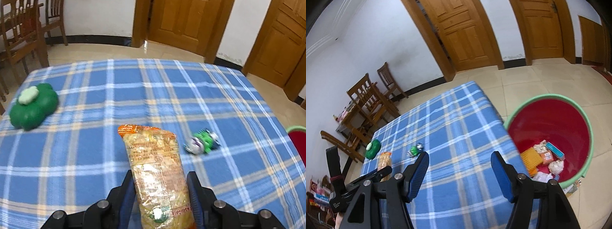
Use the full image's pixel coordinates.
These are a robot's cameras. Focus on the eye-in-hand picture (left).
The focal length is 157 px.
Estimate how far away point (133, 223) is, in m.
0.133
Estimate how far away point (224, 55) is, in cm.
150.3
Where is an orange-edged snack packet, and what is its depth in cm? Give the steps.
Pixel: (157, 170)
Edge pixels: (135, 186), (185, 176)
Size in pixels = sqrt((185 - 135)**2 + (186 - 176)**2) = 51 px
Real size ~ 3.8 cm
Distance = focal length * real size / size in pixels = 157 * 3.8 / 51 = 11.7 cm
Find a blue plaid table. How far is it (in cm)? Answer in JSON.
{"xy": [89, 160], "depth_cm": 16.6}
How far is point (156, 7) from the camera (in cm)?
144.3
